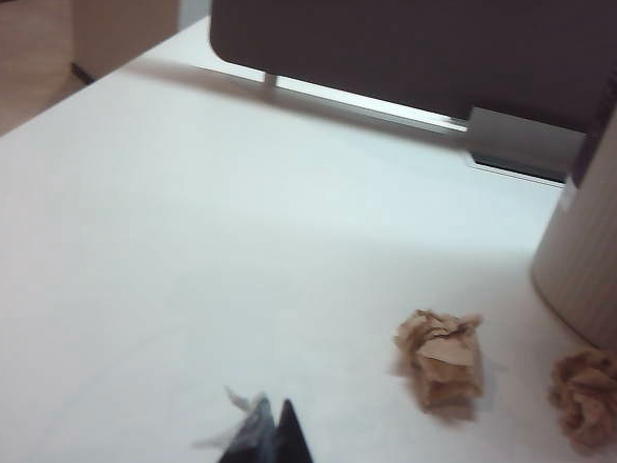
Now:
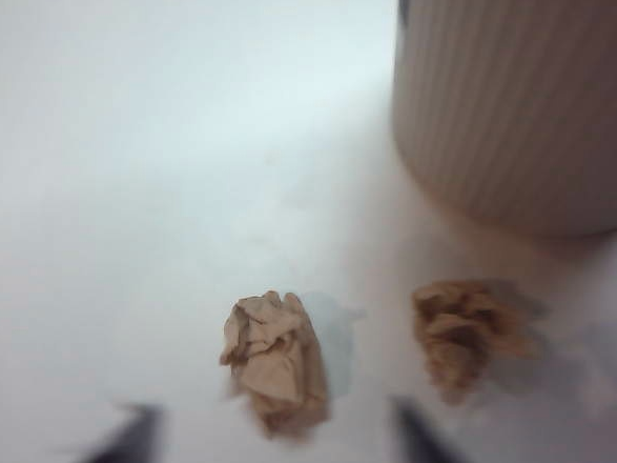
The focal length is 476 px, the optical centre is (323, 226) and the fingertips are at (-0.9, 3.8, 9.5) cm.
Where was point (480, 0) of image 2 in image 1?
out of view
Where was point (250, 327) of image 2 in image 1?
[430, 322]
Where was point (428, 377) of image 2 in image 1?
[560, 429]
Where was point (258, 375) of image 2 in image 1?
[435, 349]
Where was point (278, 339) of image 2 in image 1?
[460, 326]
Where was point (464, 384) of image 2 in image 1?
[592, 445]
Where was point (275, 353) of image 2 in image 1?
[453, 339]
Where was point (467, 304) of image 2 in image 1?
[607, 367]
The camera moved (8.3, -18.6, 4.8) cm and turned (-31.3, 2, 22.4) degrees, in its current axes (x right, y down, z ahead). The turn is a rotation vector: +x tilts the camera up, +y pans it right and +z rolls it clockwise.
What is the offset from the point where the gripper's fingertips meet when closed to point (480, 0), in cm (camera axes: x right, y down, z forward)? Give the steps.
Same point in image 1: out of view, so can't triangulate
Depth ≈ 18.4 cm
Right of the camera = (x - centre x) * depth / focal length = (480 - 323) * 18.4 / 476 = 6.1 cm
Down from the camera = (y - centre y) * depth / focal length = (0 - 226) * 18.4 / 476 = -8.7 cm
From the fingertips = (right, down, depth) - fingertips = (6.1, -8.7, 18.4) - (-0.9, 3.8, 9.5) = (7.0, -12.5, 8.9) cm
If I closed now, would that point be between the fingertips? no
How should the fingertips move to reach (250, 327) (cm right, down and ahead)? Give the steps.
Same point in image 1: (430, 322)
Lens distortion: small
Without the rotation = (430, 322) rotated by (31.3, -2, -22.4) degrees = (396, 12)
Parallax in y = 12 - 327 = -315 px
Pixels from centre = 12 - 226 = -214 px
Depth = (focal length * move down - pixels from centre * move ahead) / parallax = (476 * (-18.6) - (-214) * 4.8) / (-315) = (-8853.6 - (-1027.2)) / (-315) = -7826.4 / (-315) = 24.8 cm
Right of the camera = (x - centre x) * depth / focal length = (250 - 323) * 24.8 / 476 = -3.8 cm
Down from the camera = (y - centre y) * depth / focal length = (327 - 226) * 24.8 / 476 = 5.3 cm
From the fingertips = (right, down, depth) - fingertips = (-3.8, 5.3, 24.8) - (-0.9, 3.8, 9.5) = (-2.9, 1.5, 15.3) cm
If I closed now, would that point be between the fingertips? no
